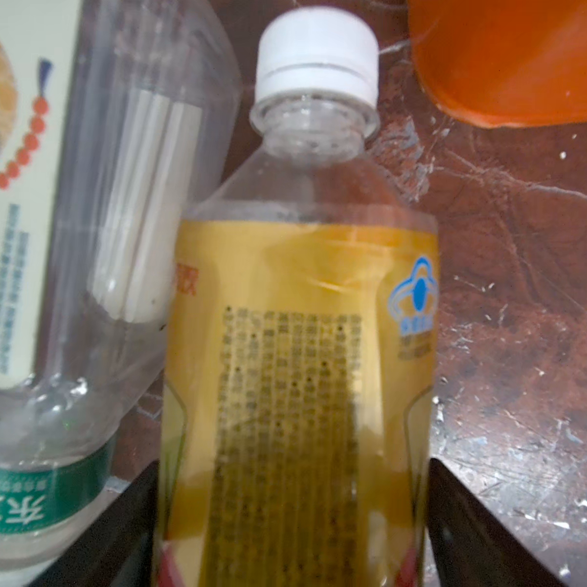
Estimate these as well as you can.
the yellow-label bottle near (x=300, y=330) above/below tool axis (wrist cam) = Up: 56 mm.
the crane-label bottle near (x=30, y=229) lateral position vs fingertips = Left: 50 mm.
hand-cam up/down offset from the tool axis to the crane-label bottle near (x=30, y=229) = Up: 70 mm.
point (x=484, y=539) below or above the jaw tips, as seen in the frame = Below.
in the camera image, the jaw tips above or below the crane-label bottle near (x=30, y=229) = Below.
